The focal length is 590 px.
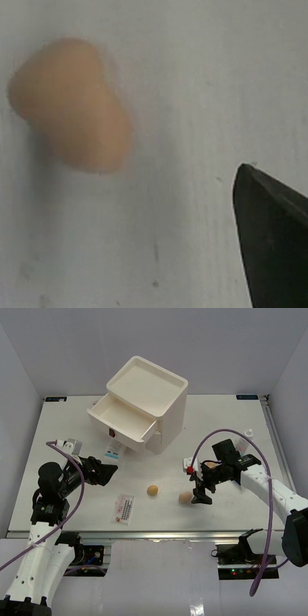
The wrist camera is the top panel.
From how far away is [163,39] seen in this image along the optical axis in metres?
0.249

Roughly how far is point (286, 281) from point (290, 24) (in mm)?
160

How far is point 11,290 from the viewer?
0.829 ft

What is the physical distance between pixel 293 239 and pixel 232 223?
0.475 ft

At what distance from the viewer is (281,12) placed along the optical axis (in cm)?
25.2

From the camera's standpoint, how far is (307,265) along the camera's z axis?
0.354 feet

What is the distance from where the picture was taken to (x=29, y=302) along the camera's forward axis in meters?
0.254

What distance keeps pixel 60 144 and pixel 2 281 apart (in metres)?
0.071

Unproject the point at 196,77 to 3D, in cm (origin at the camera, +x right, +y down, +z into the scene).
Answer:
(1.7, -3.3, 25.2)

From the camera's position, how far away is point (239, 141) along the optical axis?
0.256 metres

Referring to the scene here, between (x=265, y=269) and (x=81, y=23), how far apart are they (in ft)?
0.492

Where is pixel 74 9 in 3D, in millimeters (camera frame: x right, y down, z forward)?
(-34, -61, 245)

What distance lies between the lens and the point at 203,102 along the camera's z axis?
25.3 cm

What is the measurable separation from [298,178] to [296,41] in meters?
0.058

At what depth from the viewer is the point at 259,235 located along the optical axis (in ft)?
0.445

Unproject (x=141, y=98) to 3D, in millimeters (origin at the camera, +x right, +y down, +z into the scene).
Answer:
(-6, -24, 251)

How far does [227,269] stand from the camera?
0.260 meters
